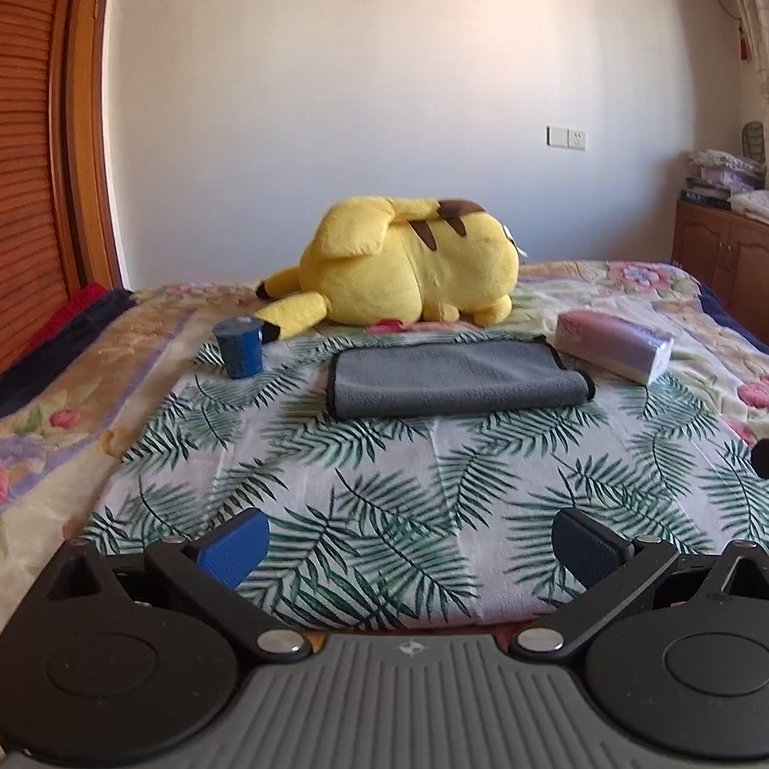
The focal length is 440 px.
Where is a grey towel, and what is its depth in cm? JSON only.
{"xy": [456, 377], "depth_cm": 49.9}
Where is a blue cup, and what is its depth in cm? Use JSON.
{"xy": [236, 335], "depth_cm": 48.9}
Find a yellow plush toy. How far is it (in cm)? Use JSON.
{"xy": [378, 260], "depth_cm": 66.5}
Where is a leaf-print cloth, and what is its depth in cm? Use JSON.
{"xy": [417, 522], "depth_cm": 32.0}
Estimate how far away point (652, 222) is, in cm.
159.8
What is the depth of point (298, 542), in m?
0.300
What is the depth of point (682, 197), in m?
1.504
